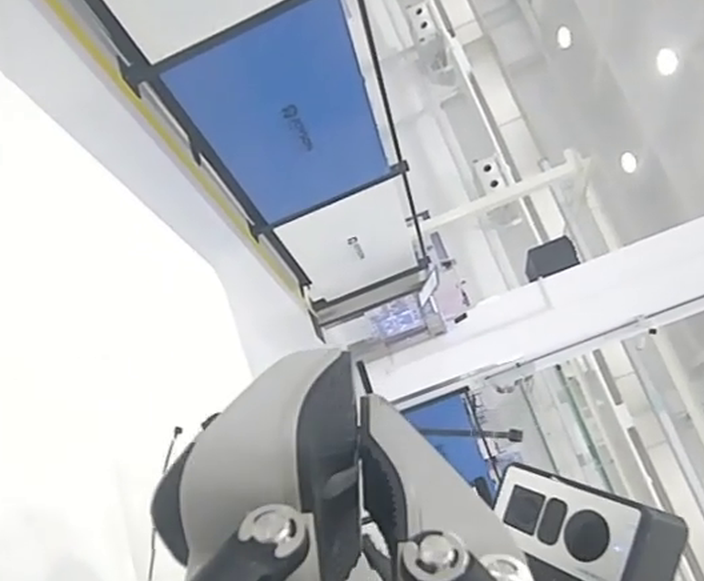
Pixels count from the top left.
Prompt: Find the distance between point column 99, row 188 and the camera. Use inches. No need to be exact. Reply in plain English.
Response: The scene depth at point column 99, row 188 is 21 inches.

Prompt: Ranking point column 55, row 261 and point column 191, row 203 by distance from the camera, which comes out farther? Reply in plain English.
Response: Of point column 55, row 261 and point column 191, row 203, the one with the larger depth is point column 191, row 203.

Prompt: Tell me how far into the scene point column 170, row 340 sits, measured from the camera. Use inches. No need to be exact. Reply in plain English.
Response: The distance from the camera to point column 170, row 340 is 23 inches.

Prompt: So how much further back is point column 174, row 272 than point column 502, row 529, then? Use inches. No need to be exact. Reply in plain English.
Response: How much farther point column 174, row 272 is than point column 502, row 529 from the camera: 22 inches.

